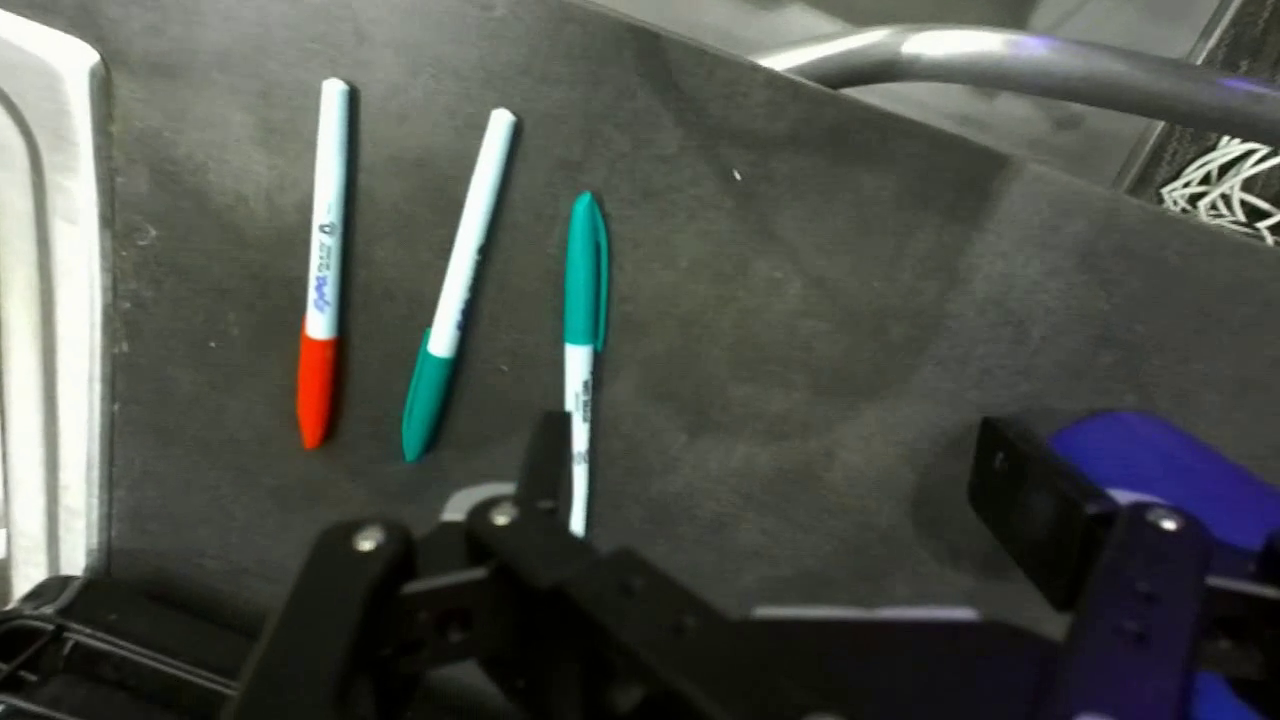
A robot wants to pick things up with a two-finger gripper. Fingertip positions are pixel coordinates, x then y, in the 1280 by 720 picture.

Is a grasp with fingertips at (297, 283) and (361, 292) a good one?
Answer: Yes

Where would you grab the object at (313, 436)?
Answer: [[288, 270], [373, 294]]

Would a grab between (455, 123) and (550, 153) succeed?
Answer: No

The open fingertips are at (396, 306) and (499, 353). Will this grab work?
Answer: Yes

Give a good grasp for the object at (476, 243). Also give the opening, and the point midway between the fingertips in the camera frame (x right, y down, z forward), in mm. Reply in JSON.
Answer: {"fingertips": [[414, 287], [500, 318]], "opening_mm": 33, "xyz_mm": [-67, -21, 268]}

